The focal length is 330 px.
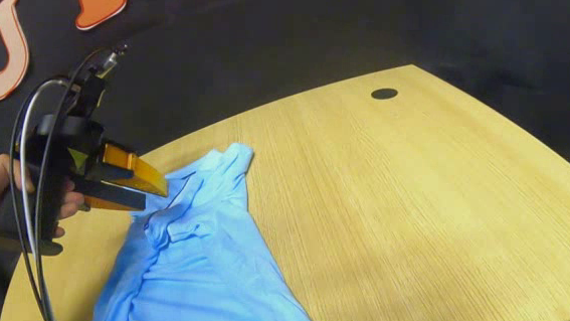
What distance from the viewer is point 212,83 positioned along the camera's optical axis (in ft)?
2.126

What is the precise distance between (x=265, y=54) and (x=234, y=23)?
0.333 ft

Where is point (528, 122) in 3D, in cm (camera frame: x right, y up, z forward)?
(57.0, 14.0, 61.7)

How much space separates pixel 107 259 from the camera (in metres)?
0.418

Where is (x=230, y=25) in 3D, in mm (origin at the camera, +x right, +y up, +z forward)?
(-112, 295, 566)

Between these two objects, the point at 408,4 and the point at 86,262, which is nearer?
the point at 86,262

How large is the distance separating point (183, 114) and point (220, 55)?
6.61 inches

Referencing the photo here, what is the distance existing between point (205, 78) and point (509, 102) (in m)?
0.677

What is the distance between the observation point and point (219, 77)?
64.3 centimetres

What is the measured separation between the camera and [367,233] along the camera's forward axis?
0.315 metres

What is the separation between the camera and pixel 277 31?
0.590 metres

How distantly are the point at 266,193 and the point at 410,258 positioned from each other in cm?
21.9

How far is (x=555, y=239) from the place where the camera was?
0.739 ft

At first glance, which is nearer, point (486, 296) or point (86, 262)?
point (486, 296)

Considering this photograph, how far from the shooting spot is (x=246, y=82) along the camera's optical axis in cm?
66.1

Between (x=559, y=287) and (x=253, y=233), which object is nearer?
(x=559, y=287)

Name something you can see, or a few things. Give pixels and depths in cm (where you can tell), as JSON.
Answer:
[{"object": "table", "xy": [452, 235], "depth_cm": 27.7}, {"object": "shirt", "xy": [191, 296], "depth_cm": 30.2}, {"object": "cable", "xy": [40, 296]}]

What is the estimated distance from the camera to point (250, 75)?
65.4 centimetres
